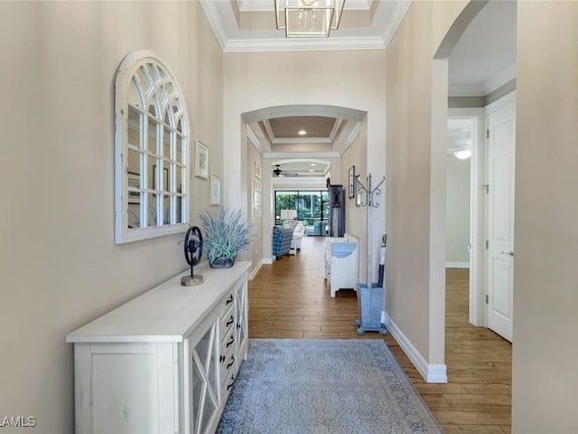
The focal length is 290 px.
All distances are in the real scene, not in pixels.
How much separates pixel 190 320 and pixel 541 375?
4.87ft

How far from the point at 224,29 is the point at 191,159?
175 cm

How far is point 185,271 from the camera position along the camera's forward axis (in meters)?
2.27

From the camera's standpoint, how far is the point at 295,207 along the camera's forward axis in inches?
645

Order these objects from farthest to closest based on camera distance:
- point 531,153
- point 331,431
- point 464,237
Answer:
point 464,237
point 331,431
point 531,153

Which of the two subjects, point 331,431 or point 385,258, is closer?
point 331,431

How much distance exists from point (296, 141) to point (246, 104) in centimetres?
382

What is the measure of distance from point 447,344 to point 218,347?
240cm

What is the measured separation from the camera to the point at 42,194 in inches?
40.5

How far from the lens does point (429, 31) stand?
223 centimetres

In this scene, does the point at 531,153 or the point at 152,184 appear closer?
the point at 531,153

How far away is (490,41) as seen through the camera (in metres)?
2.57

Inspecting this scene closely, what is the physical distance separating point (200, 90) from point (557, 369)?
2.99m

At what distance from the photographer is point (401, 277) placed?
2.83 m

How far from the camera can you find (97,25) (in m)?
1.30

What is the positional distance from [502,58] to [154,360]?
147 inches

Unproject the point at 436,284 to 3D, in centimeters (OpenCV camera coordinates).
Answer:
(115, 53, 223)

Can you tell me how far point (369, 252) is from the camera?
132 inches

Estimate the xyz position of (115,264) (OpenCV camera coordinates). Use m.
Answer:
(-0.86, 0.24, 1.44)

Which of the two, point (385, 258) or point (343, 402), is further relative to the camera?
point (385, 258)

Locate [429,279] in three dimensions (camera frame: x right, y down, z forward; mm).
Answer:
(1104, 490, 2244)

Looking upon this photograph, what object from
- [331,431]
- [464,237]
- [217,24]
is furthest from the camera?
[464,237]

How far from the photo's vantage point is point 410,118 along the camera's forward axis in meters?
2.61
